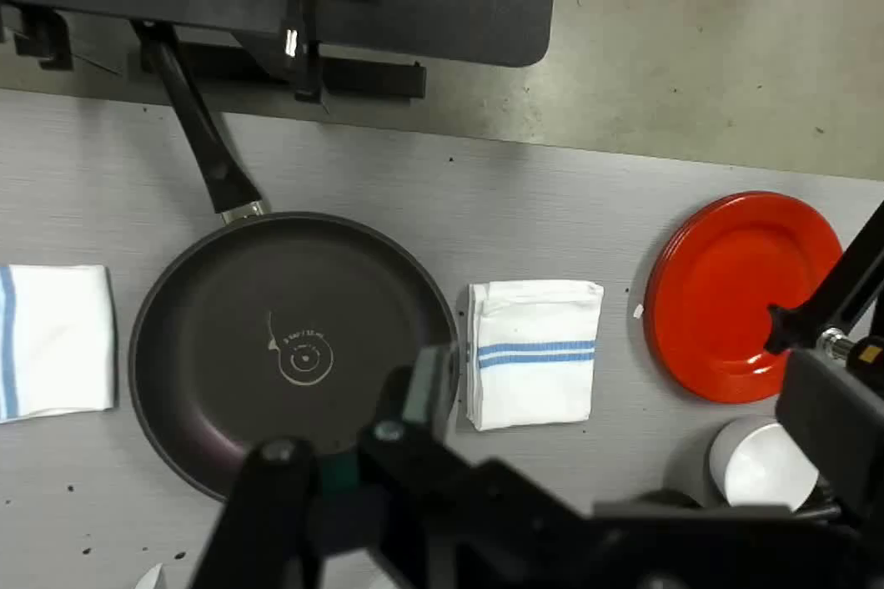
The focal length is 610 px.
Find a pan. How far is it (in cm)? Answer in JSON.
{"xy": [295, 301], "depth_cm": 62.9}
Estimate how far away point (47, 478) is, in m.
0.615
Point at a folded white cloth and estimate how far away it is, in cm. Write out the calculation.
Position in the image: (539, 359)
Opposite edges: (533, 423), (535, 281)
Apparent size = sqrt((535 - 533)^2 + (423 - 281)^2) = 142 px
Real size: about 16.2 cm
Depth = focal length * real size / apparent size = 610 * 16.2 / 142 = 69.6 cm
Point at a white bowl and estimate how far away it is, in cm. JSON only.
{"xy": [767, 464], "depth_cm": 74.9}
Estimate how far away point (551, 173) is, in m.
0.668
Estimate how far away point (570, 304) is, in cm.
68.2
